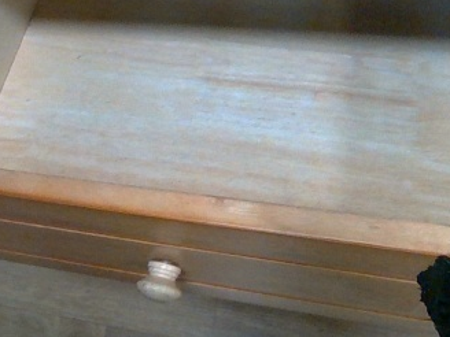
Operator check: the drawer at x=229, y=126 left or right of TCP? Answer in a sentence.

In the photo, the drawer at x=229, y=126 is found to the right of the gripper.

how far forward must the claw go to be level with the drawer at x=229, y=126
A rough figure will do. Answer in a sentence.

Along where the gripper points, the separation between its tips and the drawer at x=229, y=126 is 258 millimeters.

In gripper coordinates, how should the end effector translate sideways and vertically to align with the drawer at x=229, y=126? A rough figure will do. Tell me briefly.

You'd move 48 millimeters to the right and 108 millimeters down.

